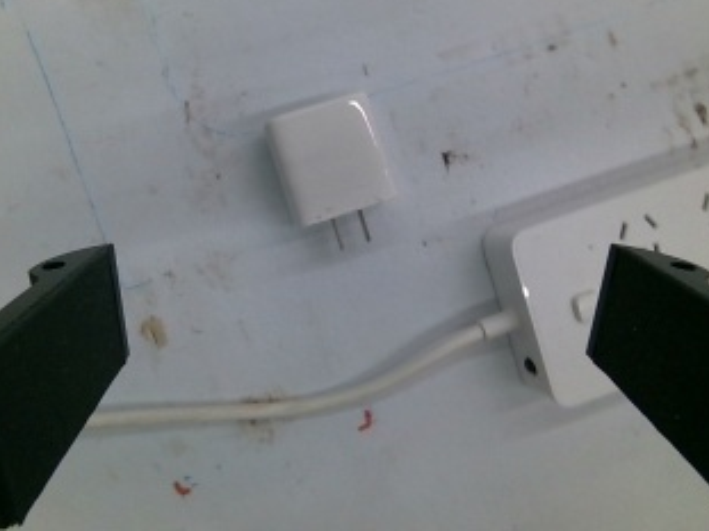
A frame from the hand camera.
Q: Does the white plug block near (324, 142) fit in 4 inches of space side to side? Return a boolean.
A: True
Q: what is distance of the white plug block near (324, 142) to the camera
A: 8.3 inches.
